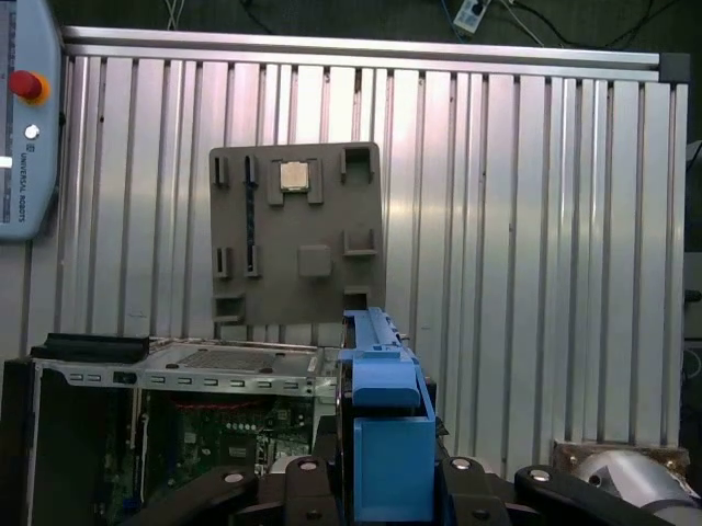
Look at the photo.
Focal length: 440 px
Input: is the camera less than 200 cm away from the surface at (695, 378)
(Y/N)
Output: Y
Input: Based on this photo, what's the distance between the surface at (579, 66) and the surface at (692, 112) (centimeters)? Just the number.
Output: 122.5
Input: Report the depth value at the surface at (692, 112). In centimeters, please. Just the number.
Output: 140.6
Input: Is the disk at (384, 416) less than 9 cm from the camera? (Y/N)
Output: N
Input: How far would I have to move to get from the teach pendant at (22, 121) to the disk at (384, 416) in a straight line (centimeters)? Just the number.
Output: 58.3
Input: How far back from the lens is the teach pendant at (22, 121) (centimeters)? Just the number.
Output: 49.9
Input: Work out how far the surface at (123, 457) is from the camera's viewpoint. In centimeters, please. Just the number.
Output: 50.8
Input: What distance is there between the surface at (123, 457) and the surface at (403, 227) (centimeters)? Just the number.
Output: 43.2
